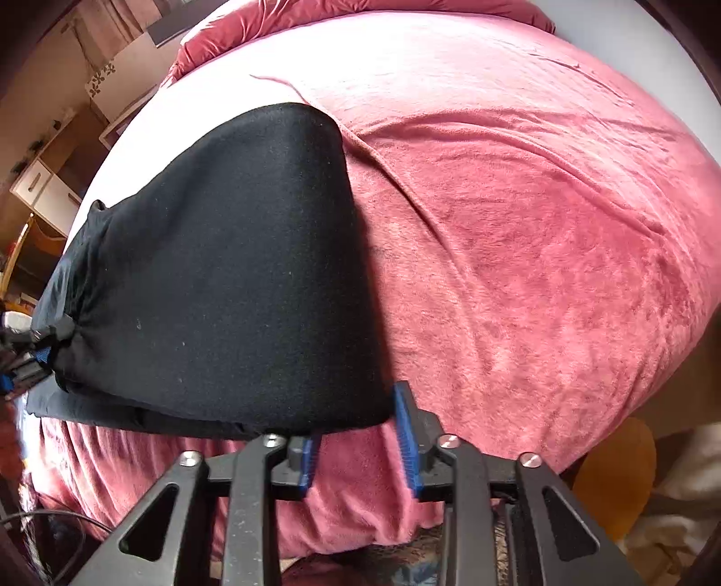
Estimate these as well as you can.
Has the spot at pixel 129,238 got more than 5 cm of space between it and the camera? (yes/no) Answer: yes
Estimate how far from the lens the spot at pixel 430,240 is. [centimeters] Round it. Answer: about 13 cm
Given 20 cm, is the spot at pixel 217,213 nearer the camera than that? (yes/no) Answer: yes
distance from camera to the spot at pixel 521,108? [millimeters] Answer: about 164 mm
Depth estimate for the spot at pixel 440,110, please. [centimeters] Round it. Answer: about 17 cm
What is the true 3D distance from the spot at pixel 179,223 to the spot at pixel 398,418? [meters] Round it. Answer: about 0.14 m
